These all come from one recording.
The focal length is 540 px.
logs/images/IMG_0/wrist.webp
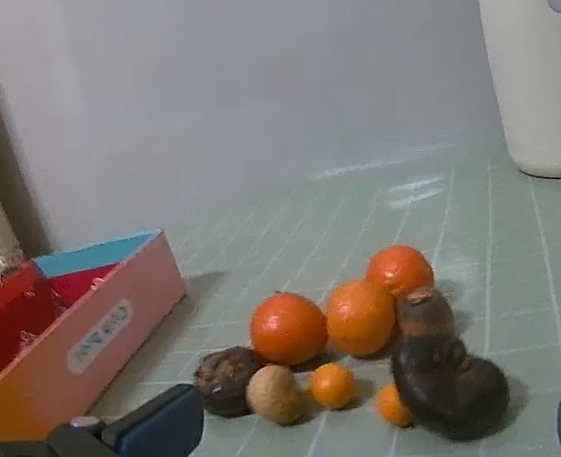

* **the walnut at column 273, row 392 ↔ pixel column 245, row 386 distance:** 2.6cm
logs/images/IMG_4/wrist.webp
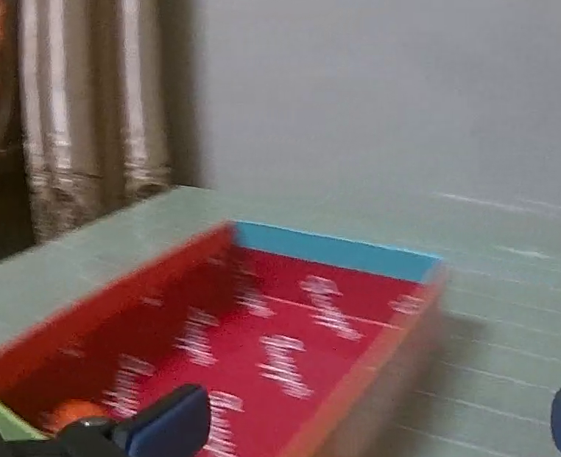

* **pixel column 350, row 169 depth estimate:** 63.5cm
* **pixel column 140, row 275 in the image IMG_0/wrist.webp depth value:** 39.2cm
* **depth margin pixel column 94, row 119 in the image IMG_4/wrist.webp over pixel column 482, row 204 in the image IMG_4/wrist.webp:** 17.6cm
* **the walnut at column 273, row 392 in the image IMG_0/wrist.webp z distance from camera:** 23.6cm
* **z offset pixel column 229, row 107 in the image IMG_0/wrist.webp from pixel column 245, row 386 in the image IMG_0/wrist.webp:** 39.2cm
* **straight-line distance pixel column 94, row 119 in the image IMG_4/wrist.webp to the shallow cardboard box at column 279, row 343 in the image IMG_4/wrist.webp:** 50.8cm
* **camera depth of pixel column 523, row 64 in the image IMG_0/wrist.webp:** 39.3cm
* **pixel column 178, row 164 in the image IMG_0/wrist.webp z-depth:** 70.7cm
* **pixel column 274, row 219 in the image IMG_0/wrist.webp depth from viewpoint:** 56.9cm
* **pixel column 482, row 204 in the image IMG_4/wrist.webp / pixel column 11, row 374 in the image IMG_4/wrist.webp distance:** 46.9cm
